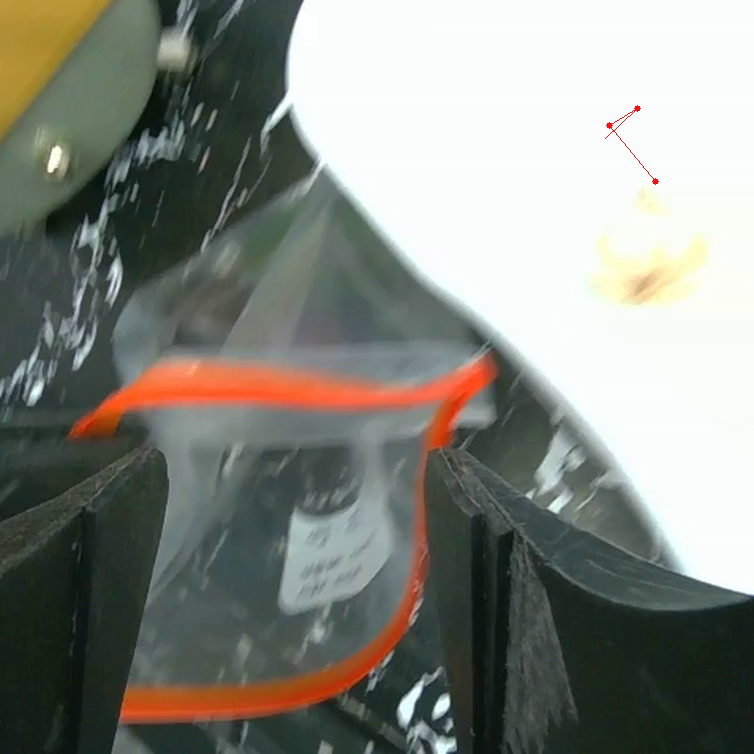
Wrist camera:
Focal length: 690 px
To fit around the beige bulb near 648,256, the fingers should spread 4.2 centimetres.
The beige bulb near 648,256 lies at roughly 27.1 centimetres from the camera.
